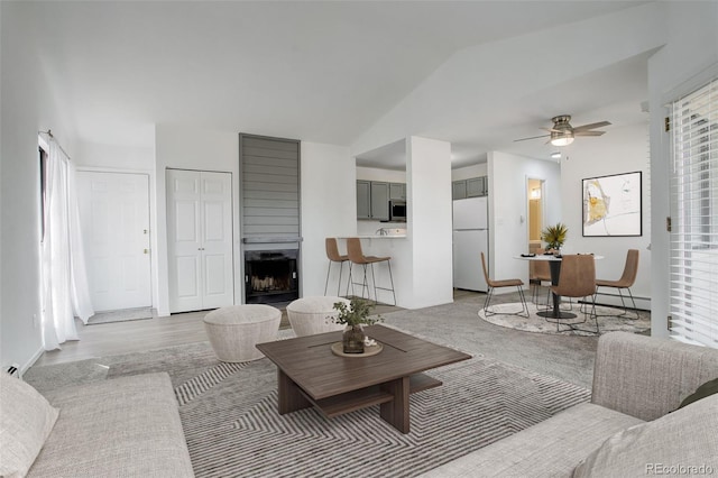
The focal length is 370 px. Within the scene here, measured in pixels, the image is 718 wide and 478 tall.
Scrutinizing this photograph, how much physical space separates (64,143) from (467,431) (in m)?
5.63

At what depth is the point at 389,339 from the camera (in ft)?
8.27

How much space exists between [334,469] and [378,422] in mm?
460

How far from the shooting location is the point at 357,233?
291 inches

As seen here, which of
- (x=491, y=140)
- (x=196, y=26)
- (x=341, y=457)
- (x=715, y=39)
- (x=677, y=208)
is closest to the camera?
(x=341, y=457)

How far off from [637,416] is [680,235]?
1.91 meters

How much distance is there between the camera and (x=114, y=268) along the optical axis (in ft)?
19.9

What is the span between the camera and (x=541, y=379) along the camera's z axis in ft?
8.79

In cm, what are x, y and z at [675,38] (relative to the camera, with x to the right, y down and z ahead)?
(234, -148, 274)

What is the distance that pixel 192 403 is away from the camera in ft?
7.88

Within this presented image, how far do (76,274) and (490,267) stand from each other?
6.43 meters

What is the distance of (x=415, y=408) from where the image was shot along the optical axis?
2254mm

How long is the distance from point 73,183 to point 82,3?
301 cm

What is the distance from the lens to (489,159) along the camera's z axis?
257 inches

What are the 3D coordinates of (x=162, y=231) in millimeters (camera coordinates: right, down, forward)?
(-2755, -102, 5184)

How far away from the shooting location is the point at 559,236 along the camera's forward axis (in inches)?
185

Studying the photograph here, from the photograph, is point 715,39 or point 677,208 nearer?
point 715,39

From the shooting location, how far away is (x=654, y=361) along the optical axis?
1.41 m

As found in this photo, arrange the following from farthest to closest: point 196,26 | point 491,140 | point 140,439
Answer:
point 491,140, point 196,26, point 140,439

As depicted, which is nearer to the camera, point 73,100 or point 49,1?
point 49,1

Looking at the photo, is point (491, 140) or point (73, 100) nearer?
point (73, 100)

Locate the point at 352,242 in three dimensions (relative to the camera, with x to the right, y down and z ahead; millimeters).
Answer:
(-92, 59, 5543)

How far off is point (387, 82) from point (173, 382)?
422 cm
